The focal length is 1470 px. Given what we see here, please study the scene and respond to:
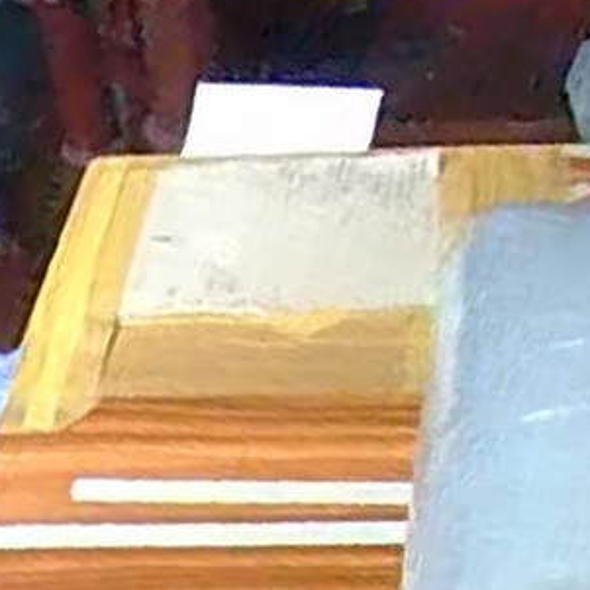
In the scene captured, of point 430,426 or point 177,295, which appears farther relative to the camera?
point 177,295

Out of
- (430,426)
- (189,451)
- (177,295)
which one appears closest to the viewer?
(430,426)

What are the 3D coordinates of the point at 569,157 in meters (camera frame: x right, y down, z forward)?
(0.149, -0.075, 0.800)

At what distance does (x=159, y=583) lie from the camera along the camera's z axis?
1.954 ft

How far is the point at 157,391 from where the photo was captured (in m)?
0.683

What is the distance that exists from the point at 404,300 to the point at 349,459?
0.099 m

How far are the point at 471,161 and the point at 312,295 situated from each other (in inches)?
5.24

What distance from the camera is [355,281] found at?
2.373ft

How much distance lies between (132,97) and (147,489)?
5.198ft

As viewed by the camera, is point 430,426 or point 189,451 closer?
point 430,426

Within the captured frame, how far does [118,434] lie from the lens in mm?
666

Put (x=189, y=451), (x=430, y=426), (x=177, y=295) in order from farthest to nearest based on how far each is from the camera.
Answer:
1. (x=177, y=295)
2. (x=189, y=451)
3. (x=430, y=426)

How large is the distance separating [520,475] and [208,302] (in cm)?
24.9

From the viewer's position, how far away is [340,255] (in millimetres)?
743

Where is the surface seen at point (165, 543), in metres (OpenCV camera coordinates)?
(-0.053, 0.103, 0.611)

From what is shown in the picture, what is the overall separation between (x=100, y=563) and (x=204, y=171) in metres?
0.280

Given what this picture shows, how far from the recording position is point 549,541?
1.570 ft

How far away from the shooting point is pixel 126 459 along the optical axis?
0.650 metres

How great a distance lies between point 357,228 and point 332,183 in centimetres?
5.1

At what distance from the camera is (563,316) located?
59.0 cm

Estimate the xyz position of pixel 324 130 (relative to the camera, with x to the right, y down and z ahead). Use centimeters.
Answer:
(2.0, -10.6, 97.0)

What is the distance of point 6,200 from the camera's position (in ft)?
7.248
